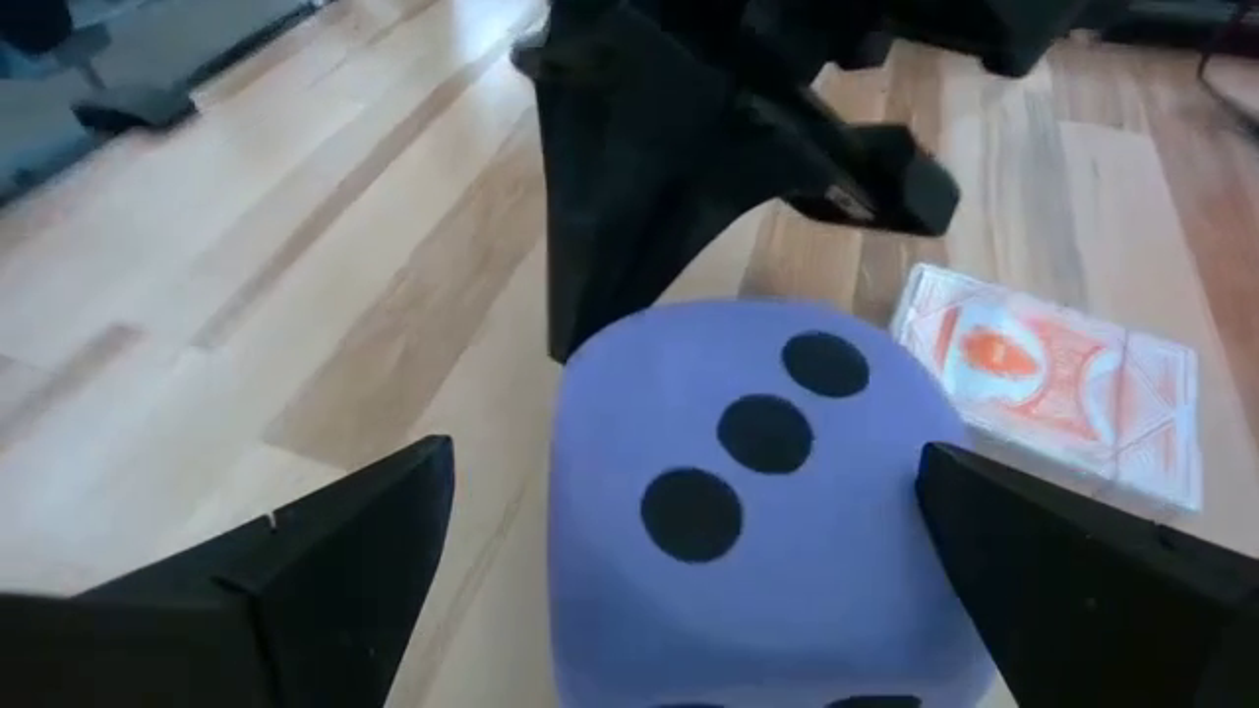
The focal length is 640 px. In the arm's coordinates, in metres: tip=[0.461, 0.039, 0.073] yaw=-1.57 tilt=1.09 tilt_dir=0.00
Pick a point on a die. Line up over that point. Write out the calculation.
Die: pixel (758, 514)
Where the gripper would land: (690, 474)
Error right in the image ≈ 0.011 m
Error up in the image ≈ -0.007 m
Image right, in the arm's axes = (cos(yaw), sin(yaw)) = (cos(-1.57), sin(-1.57)) = (0.001, -1.000)
Image up, in the arm's axes = (-sin(yaw), cos(yaw)) = (1.000, 0.001)
Move = error right × image right + error up × image up = 0.011 × (0.001, -1.000) + (-0.007) × (1.000, 0.001) = (-0.007, -0.011) m
Target = tip + move = (0.461, 0.039) + (-0.007, -0.011) = (0.454, 0.028) m
Distance to move = √((-0.007)² + (-0.011)²) = 0.013 m
Lined up to begin with (within 0.02 m)? 0.013 < 0.02, so yes
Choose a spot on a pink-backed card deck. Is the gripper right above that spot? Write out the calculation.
Pink-backed card deck: pixel (1053, 374)
Where the gripper would land: (690, 474)
Error right in the image ≈ 0.124 m
Error up in the image ≈ 0.072 m
Image right, in the arm's axes = (cos(yaw), sin(yaw)) = (cos(-1.57), sin(-1.57)) = (0.001, -1.000)
Image up, in the arm's axes = (-sin(yaw), cos(yaw)) = (1.000, 0.001)
Move = error right × image right + error up × image up = 0.124 × (0.001, -1.000) + 0.072 × (1.000, 0.001) = (0.072, -0.124) m
Target = tip + move = (0.461, 0.039) + (0.072, -0.124) = (0.533, -0.085) m
Distance to move = √(0.072² + (-0.124)²) = 0.143 m
Lined up (within 0.02 m)? 0.143 ≥ 0.02, so no
